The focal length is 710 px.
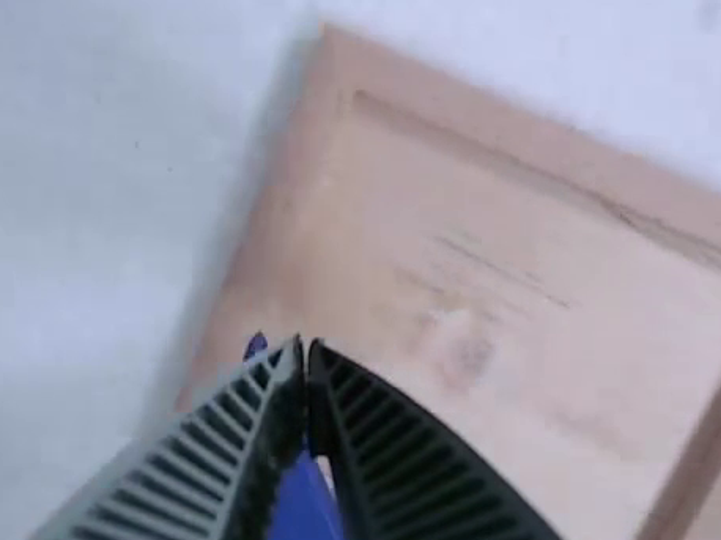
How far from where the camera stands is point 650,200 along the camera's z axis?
146mm

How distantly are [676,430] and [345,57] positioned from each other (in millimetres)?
105

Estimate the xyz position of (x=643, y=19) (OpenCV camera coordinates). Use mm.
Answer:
(55, -49, 138)

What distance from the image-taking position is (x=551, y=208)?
0.480 ft

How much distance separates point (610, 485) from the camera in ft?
0.523

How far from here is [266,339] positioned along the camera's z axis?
0.153 metres

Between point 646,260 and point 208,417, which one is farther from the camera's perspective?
point 646,260

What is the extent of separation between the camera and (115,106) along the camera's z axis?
0.466 feet

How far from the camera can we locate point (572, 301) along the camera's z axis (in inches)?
5.92

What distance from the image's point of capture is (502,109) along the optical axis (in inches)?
5.58

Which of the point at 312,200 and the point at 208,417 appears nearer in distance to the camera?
the point at 208,417

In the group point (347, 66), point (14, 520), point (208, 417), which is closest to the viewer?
point (208, 417)

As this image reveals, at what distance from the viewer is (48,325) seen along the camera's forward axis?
15.3 centimetres

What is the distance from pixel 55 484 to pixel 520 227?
4.59 inches

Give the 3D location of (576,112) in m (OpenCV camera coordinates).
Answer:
(0.043, -0.031, 0.142)

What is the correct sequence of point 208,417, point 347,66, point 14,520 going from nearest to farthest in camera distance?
point 208,417, point 347,66, point 14,520

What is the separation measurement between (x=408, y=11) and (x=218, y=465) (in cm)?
9.2

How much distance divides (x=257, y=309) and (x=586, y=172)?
0.241 feet

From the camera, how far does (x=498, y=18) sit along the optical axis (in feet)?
0.453

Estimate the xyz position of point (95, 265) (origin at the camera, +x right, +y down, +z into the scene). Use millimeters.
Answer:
(-56, -1, 150)

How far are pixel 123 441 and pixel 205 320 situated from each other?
0.034 meters
